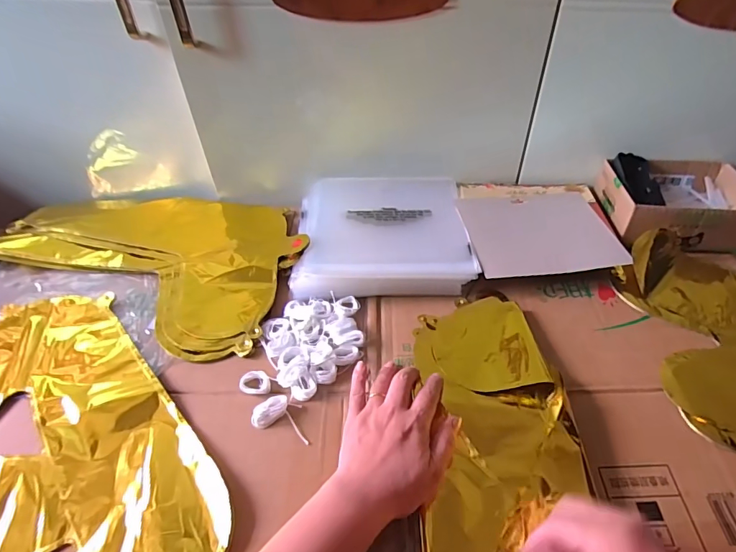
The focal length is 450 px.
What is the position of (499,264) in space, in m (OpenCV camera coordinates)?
(0.165, -0.014, 0.547)

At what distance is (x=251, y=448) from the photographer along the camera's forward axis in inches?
16.49

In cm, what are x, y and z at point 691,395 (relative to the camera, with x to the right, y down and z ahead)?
(33.1, 12.2, 43.5)

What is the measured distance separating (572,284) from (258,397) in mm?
399

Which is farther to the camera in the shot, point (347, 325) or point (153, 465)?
point (347, 325)

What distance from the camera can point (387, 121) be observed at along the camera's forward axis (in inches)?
28.73

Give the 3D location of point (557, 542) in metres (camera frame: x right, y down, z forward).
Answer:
(0.123, 0.172, 0.282)

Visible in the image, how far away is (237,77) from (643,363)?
24.89 inches

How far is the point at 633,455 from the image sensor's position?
39.7 cm

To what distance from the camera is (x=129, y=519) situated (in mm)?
379

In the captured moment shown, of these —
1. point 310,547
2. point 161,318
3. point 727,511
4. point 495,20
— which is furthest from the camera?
point 495,20

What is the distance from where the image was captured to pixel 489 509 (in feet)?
1.21

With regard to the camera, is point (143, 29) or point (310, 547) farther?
point (143, 29)

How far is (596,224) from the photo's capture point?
23.53 inches

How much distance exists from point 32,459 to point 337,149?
0.55 m

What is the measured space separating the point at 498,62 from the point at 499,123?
0.09 meters

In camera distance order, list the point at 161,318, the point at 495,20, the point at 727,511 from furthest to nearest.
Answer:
1. the point at 495,20
2. the point at 161,318
3. the point at 727,511

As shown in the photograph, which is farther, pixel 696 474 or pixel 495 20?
pixel 495 20

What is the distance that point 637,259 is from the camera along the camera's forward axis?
1.784 ft

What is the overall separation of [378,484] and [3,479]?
0.33 m

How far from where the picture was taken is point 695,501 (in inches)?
14.54

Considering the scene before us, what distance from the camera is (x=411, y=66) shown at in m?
0.69

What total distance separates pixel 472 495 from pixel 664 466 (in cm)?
18.1
